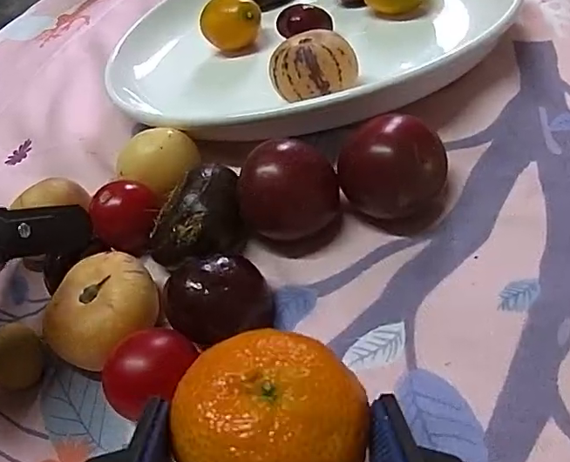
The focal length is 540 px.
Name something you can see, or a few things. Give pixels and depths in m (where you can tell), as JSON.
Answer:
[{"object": "white plate", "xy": [484, 29]}, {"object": "tangerine", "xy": [270, 425], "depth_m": 0.102}]

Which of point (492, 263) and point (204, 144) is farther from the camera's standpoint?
point (204, 144)

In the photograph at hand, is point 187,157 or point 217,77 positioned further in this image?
point 217,77

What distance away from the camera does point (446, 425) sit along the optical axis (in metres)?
0.14

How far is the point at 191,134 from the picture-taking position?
24.3 centimetres

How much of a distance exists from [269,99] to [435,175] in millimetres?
124

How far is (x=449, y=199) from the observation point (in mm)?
202

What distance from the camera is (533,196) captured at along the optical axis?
7.46 inches

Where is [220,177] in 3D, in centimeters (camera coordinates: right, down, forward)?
(-2.4, -2.0, 20.4)

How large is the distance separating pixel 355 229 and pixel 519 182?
69mm

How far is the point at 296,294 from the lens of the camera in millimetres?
191

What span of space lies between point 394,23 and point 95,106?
209 millimetres

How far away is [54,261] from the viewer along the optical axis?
215 millimetres

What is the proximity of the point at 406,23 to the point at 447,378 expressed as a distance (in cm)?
23.1

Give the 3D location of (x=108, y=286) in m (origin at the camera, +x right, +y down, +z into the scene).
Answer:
(-0.063, 0.019, 0.183)

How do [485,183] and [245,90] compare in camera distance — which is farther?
[245,90]

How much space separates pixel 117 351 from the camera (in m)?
0.16

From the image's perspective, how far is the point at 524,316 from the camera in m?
0.16
